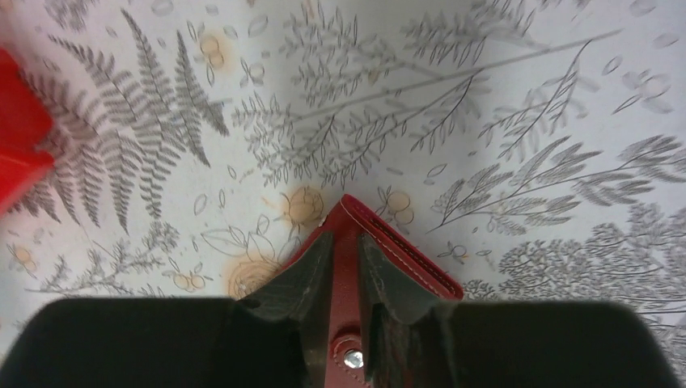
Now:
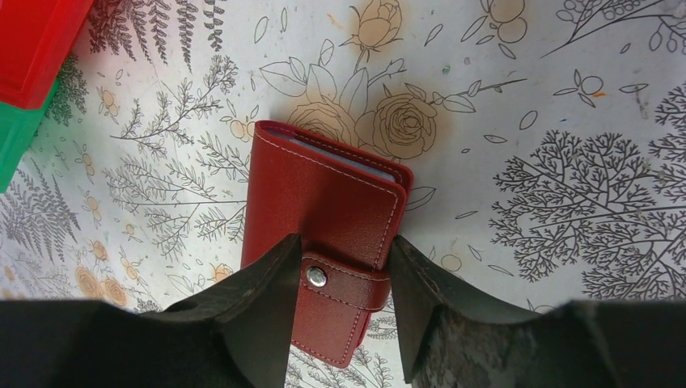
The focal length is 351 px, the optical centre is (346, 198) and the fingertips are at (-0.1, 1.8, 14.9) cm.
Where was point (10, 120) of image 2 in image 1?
out of view
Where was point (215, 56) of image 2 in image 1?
[154, 223]
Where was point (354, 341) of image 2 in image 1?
out of view
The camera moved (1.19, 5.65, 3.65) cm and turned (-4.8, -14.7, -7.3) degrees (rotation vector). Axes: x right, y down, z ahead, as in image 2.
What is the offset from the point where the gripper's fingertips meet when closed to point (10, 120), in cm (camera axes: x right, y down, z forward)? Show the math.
Match in image 1: out of view, so can't triangulate
Depth ≈ 20.7 cm
Right of the camera ≈ -20.0 cm
Down from the camera ≈ -4.6 cm
Offset = (right, down, depth) − fingertips = (-20.0, -4.6, 20.7) − (-0.1, 1.8, 14.9) = (-19.9, -6.4, 5.8) cm
Between the fingers? no
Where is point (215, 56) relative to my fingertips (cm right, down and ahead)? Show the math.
Match in image 1: (154, 223)
Lens distortion: small
Corrected for the turn = (154, 223) rotated by (4.8, 14.7, 7.3) degrees = (259, 176)
Parallax in y = 176 − 56 = 120 px
Pixels from centre = 176 − 198 = -22 px
Depth = (focal length × move down − pixels from centre × move ahead) / parallax = (351 × 5.65 − (-22) × 3.65) / 120 = (1983.15 − (-80.3)) / 120 = 2063.45 / 120 = 17.2 cm
Right of the camera = (x − centre x) × depth / focal length = (215 − 346) × 17.2 / 351 = -6.4 cm
Down from the camera = (y − centre y) × depth / focal length = (56 − 198) × 17.2 / 351 = -7.0 cm
Offset = (right, down, depth) − fingertips = (-6.4, -7.0, 17.2) − (-0.1, 1.8, 14.9) = (-6.3, -8.8, 2.3) cm
Between the fingers? no
